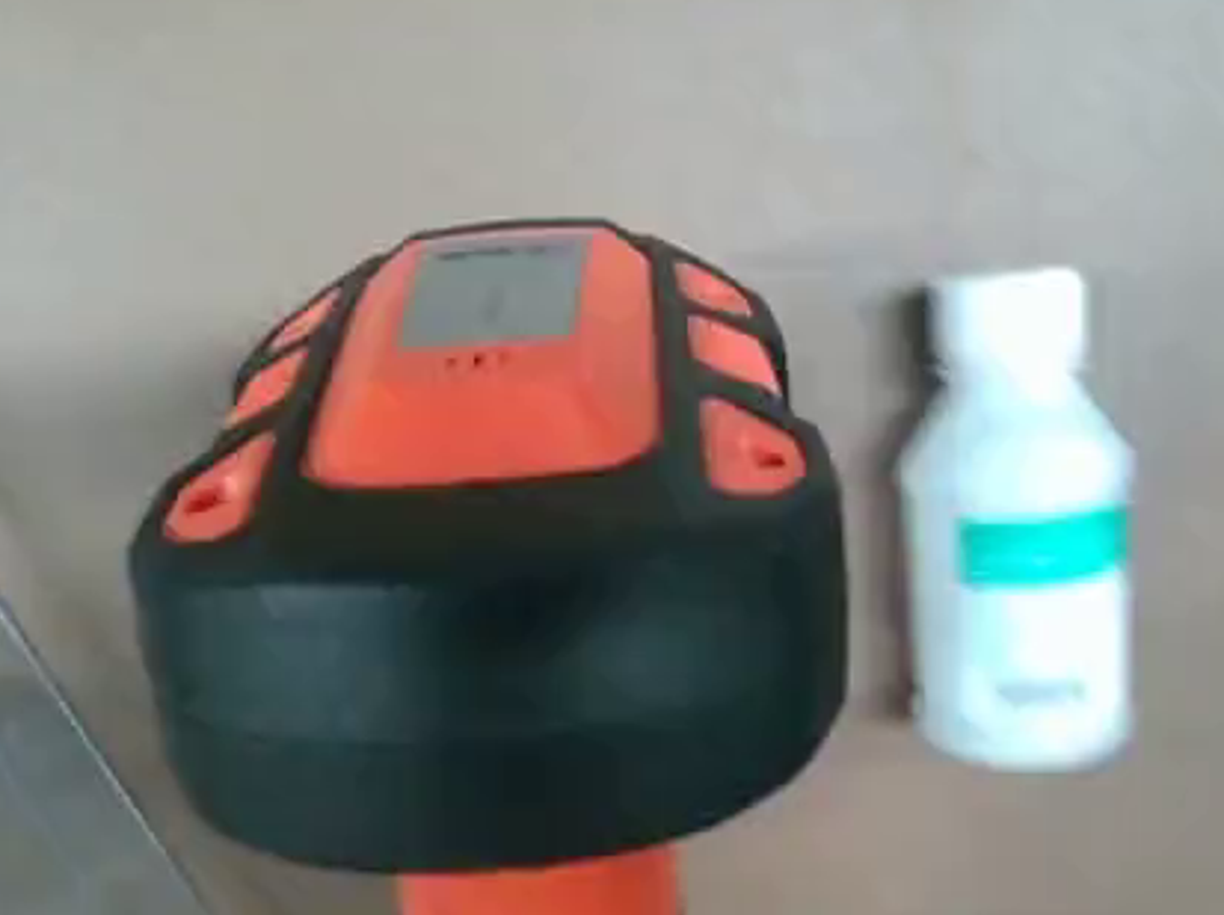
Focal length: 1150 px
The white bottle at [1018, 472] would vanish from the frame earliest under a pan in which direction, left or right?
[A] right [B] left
B
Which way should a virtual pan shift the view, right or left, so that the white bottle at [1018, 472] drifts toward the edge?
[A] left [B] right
A
